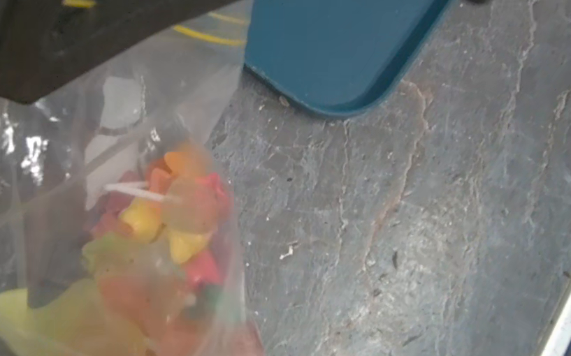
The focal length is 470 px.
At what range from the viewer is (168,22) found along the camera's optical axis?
8.8 centimetres

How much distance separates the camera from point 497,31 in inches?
11.69

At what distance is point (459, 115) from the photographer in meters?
0.280

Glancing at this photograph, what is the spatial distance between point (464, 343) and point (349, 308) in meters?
0.054

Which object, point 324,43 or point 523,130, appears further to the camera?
point 523,130

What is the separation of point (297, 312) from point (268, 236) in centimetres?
3.5

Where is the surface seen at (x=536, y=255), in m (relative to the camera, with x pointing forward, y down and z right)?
(0.273, 0.034, 0.115)

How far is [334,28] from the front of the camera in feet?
0.884

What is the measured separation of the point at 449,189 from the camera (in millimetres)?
269

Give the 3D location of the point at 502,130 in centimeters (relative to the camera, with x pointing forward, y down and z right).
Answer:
(28.4, -2.5, 10.7)

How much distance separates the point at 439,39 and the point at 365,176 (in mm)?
88

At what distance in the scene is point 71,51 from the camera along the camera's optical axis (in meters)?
0.080

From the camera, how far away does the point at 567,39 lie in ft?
1.005

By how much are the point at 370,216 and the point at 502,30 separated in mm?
129

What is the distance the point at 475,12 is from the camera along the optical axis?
0.297m

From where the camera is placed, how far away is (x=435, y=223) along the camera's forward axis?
263mm

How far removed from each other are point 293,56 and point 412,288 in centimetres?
12.3

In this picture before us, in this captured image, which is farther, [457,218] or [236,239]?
[457,218]

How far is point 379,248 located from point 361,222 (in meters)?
0.014

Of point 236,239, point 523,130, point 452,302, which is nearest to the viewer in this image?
point 236,239

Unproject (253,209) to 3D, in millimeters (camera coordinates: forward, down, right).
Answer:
(240, 14, -18)

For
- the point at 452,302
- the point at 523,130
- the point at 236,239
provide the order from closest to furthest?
the point at 236,239 < the point at 452,302 < the point at 523,130

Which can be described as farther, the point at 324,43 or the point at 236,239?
the point at 324,43
